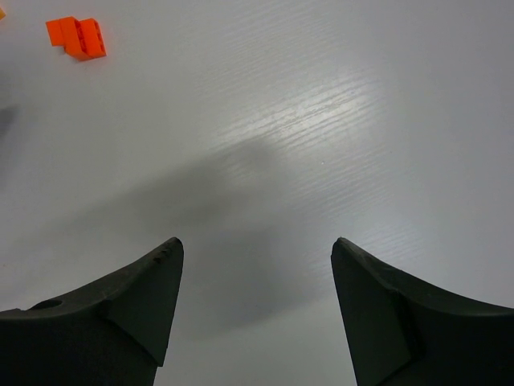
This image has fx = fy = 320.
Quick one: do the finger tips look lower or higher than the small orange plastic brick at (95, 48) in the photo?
Lower.
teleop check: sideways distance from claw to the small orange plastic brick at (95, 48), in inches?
4.5 inches to the left.
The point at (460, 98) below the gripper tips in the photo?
No.
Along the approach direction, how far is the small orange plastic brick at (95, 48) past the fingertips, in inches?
~5.6 inches.
